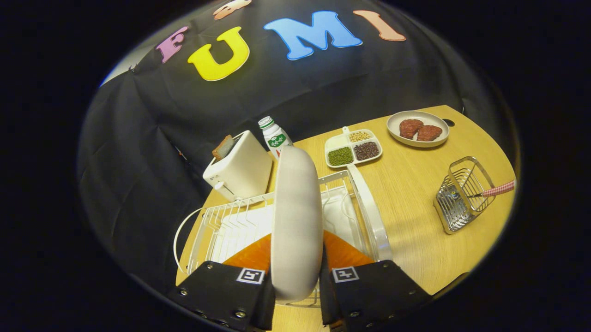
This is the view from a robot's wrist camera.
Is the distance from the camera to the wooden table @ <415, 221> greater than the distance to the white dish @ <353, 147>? no
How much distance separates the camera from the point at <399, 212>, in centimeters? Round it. The depth is 21 centimeters.
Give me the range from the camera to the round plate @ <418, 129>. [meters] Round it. Depth: 0.30 meters.
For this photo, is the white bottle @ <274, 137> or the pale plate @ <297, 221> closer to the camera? That's the pale plate.
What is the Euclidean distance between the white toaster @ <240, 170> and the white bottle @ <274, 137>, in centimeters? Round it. That's roughly 12 centimeters.
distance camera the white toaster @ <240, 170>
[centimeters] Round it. Close to 34 centimeters.
